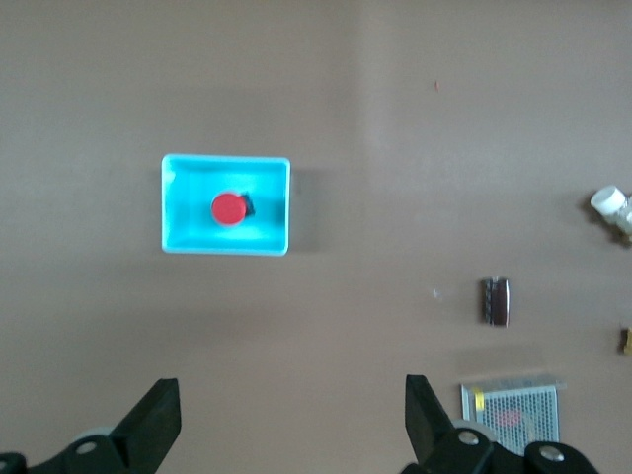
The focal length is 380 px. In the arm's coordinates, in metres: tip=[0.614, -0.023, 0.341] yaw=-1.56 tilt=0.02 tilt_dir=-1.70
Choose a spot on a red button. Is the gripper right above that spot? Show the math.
Red button: pixel (229, 207)
Going straight down, the gripper lands at: (306, 264)
Gap right in the image ≈ -0.082 m
Gap up in the image ≈ 0.077 m
Image right, in the arm's axes = (cos(yaw), sin(yaw)) = (cos(-1.56), sin(-1.56)) = (0.011, -1.000)
Image up, in the arm's axes = (-sin(yaw), cos(yaw)) = (1.000, 0.011)
Move = gap right × image right + gap up × image up = -0.082 × (0.011, -1.000) + 0.077 × (1.000, 0.011) = (0.076, 0.083) m
New position = tip + move = (0.614, -0.023) + (0.076, 0.083) = (0.690, 0.060) m
Length of the move = √(0.076² + 0.083²) = 0.113 m
Lined up (within 0.02 m)? 0.113 ≥ 0.02, so no
